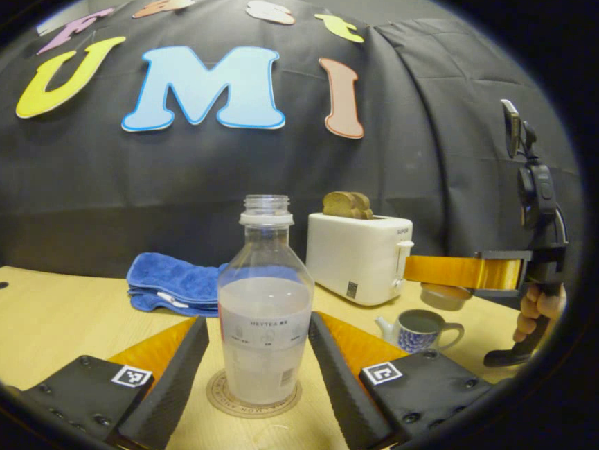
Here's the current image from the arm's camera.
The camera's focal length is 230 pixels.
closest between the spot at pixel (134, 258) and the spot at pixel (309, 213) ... The spot at pixel (134, 258)
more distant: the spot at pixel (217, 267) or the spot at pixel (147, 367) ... The spot at pixel (217, 267)
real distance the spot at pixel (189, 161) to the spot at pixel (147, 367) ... 44.0 cm
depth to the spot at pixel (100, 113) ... 28.8 cm
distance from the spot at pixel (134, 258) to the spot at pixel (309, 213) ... 42.3 cm
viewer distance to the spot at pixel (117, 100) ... 30.1 cm
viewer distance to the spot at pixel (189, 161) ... 40.2 cm
